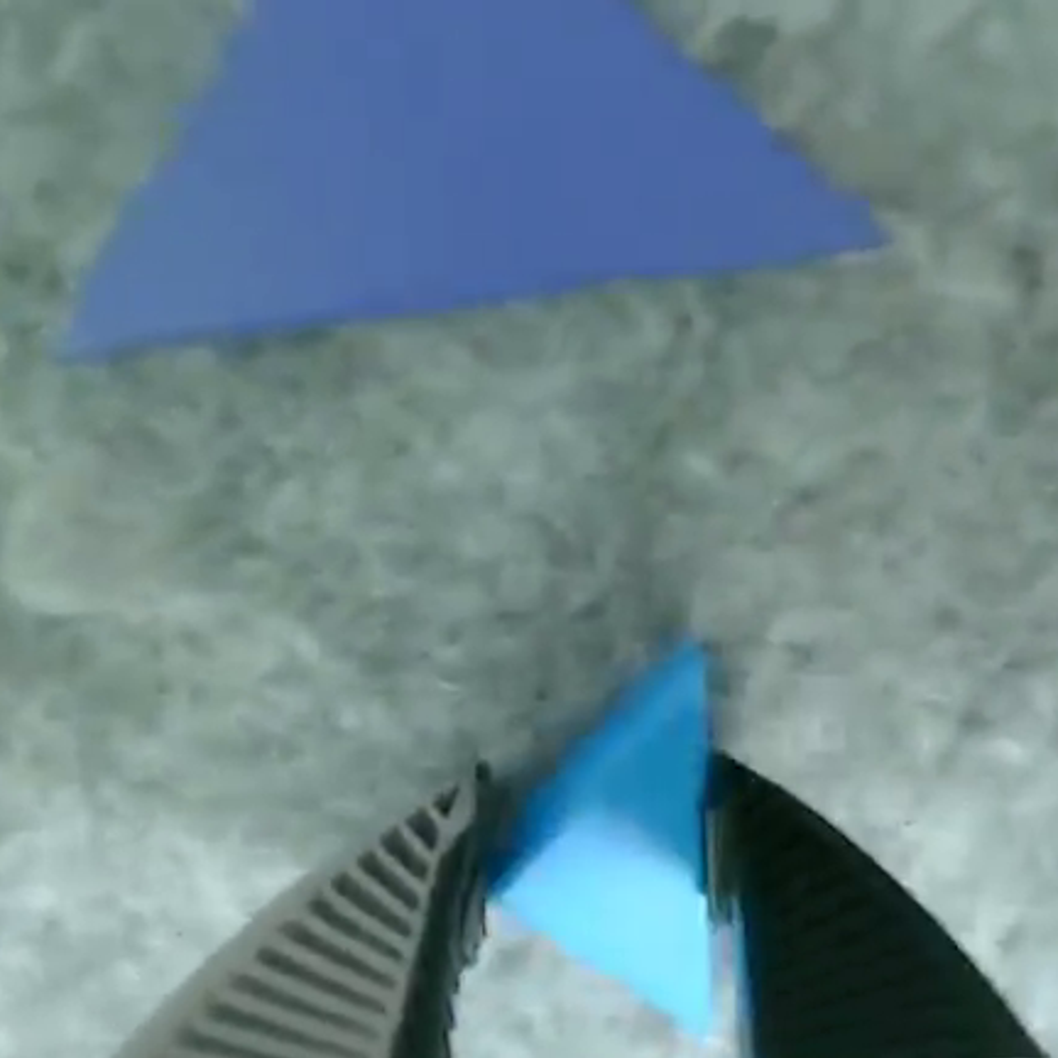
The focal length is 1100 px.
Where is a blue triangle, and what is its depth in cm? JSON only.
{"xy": [603, 868], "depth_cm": 11.3}
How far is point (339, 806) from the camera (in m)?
0.114
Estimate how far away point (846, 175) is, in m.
0.096
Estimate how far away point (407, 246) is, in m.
0.089
